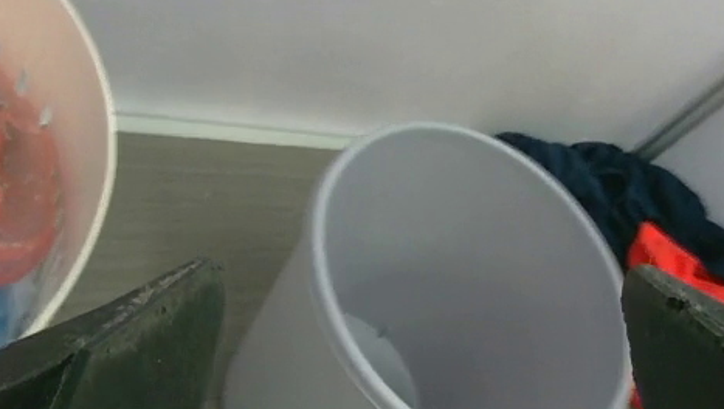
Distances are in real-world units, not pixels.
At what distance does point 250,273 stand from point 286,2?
10.38 inches

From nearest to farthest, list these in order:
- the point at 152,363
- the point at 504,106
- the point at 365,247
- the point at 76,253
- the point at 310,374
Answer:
the point at 152,363
the point at 76,253
the point at 310,374
the point at 365,247
the point at 504,106

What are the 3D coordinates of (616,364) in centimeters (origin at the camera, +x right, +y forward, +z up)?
(16.9, 43.1, -10.7)

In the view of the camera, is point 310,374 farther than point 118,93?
No

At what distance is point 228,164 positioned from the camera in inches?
28.95

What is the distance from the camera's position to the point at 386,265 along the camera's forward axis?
610 millimetres

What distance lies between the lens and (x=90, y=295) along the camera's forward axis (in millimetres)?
598

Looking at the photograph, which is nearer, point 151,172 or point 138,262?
point 138,262

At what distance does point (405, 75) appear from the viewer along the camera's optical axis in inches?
30.25

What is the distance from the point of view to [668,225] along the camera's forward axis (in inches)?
36.93

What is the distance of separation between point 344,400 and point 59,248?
0.559ft

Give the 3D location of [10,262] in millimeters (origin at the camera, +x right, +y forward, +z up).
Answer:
(-168, 341, -28)

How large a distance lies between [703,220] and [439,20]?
1.711 ft

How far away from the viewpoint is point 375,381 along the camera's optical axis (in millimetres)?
355

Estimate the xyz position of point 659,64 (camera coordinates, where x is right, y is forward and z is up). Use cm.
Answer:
(40.2, 86.3, 19.0)

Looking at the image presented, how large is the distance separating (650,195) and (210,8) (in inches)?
27.15

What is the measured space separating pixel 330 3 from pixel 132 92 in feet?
0.73

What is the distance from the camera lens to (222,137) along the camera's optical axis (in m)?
0.75

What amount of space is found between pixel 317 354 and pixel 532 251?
0.22 meters

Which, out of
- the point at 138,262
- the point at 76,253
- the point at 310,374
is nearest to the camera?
the point at 76,253

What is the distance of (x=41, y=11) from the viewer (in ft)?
1.17

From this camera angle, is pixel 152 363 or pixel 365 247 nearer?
pixel 152 363

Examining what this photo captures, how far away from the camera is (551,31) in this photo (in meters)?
0.76
